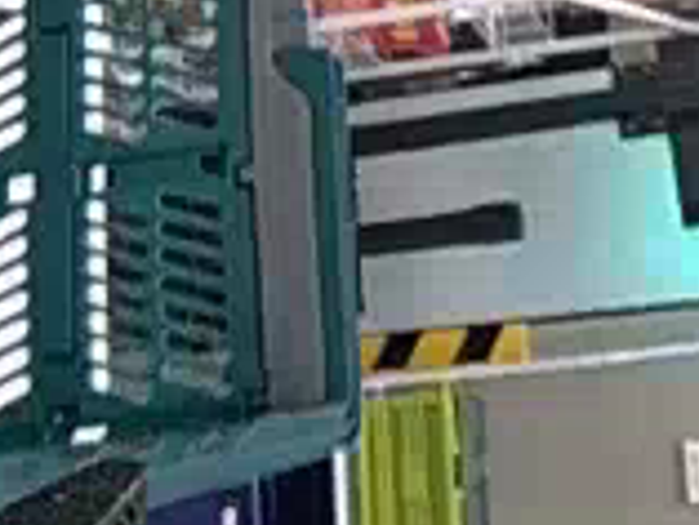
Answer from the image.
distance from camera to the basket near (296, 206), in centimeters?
44.1
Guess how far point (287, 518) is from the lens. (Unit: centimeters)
198.2
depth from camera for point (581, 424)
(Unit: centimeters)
207.9
